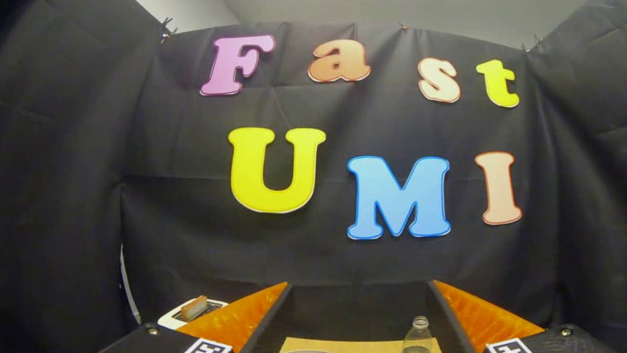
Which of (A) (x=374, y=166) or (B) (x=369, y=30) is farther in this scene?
(B) (x=369, y=30)

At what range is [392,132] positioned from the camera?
2.867 feet

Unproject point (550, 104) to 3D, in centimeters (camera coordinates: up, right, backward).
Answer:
(37.1, 97.4, -77.2)

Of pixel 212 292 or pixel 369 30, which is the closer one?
pixel 212 292

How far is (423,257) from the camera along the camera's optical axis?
2.510 ft

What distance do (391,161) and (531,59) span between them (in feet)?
3.213

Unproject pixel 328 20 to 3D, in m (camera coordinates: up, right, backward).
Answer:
(0.799, 0.030, -1.023)

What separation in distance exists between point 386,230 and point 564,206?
2.359 feet

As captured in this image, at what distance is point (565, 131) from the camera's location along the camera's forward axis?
2.254 feet

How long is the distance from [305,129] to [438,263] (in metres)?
0.667

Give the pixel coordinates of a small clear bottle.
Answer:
(415, 350)

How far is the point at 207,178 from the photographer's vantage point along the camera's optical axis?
870mm

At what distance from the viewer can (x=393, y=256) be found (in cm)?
77.5

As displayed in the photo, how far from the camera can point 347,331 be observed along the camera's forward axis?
2.387 feet

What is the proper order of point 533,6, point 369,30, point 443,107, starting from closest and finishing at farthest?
1. point 443,107
2. point 369,30
3. point 533,6

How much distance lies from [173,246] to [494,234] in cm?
112.0

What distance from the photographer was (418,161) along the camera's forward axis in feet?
2.748

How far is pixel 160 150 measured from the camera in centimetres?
90.3
